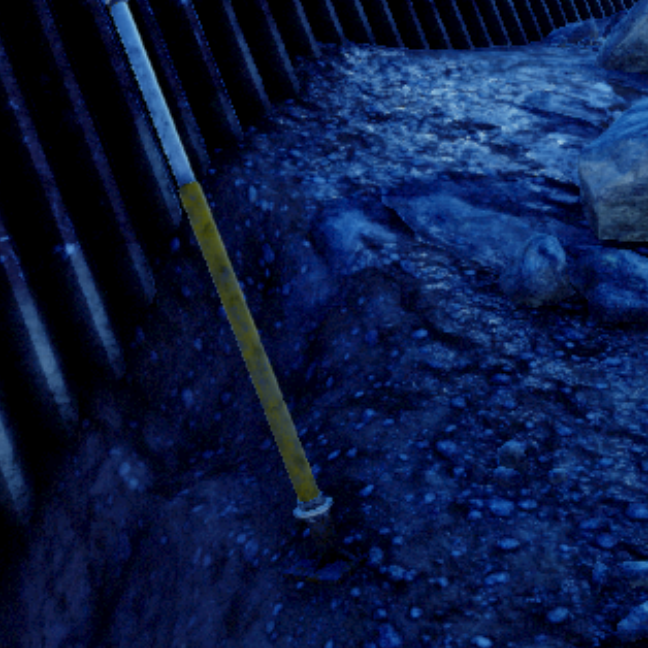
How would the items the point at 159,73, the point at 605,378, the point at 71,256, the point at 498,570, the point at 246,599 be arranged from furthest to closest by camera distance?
the point at 159,73
the point at 71,256
the point at 605,378
the point at 246,599
the point at 498,570

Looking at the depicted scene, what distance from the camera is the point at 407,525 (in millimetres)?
2853

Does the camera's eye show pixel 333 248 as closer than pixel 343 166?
Yes

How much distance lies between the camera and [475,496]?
2908mm

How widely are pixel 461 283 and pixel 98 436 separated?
8.37 ft

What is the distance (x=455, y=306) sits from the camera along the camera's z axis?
13.5 ft

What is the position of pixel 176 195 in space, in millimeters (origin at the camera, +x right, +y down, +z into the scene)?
(-1281, -1106, 5493)

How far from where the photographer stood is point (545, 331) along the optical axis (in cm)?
382

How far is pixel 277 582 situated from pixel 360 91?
5.06 m

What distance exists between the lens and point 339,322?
4.34 metres

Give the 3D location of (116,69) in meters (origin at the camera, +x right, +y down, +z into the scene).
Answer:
(-1.74, -2.13, 5.24)

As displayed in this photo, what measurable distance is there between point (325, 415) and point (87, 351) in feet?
6.39

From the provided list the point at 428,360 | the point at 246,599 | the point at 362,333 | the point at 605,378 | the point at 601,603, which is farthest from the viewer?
the point at 362,333

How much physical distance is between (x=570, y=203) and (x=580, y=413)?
226 centimetres

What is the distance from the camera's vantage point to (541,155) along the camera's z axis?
5643 mm

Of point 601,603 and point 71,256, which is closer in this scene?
point 601,603

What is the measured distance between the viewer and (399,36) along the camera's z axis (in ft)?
26.6

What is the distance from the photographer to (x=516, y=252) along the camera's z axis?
164 inches

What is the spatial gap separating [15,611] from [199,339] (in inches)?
84.3

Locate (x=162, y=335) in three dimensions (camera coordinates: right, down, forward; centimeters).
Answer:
(-124, 8, 484)

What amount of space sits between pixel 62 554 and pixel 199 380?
4.71 ft

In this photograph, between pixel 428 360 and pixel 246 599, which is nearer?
pixel 246 599

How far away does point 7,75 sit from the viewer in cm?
455
